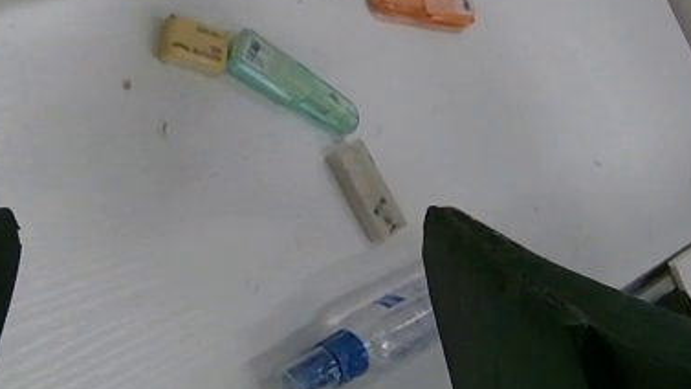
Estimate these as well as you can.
<question>If the gripper drifted off the blue cap at column 338, row 358 and ended up over the yellow cap at column 195, row 46, which way did it drift, left or right?
A: right
B: left</question>
<answer>B</answer>
<question>Treating the picture as a map oriented with south at the top, which is further south: the blue cap at column 338, row 358 or the yellow cap at column 195, row 46?
A: the yellow cap
B: the blue cap</question>
<answer>A</answer>
<question>Which direction, left or right, do you sweep the blue cap at column 338, row 358 to get it closer to the gripper, as the camera sees it?
A: left
B: right</question>
<answer>A</answer>
<question>If you index the photo as a matrix with rows counted from the top, does the yellow cap at column 195, row 46 sit in a later row than the blue cap at column 338, row 358?
A: yes
B: no</question>
<answer>B</answer>
<question>Is the yellow cap at column 195, row 46 closer to the image's left edge than to its right edge?
A: yes
B: no</question>
<answer>A</answer>
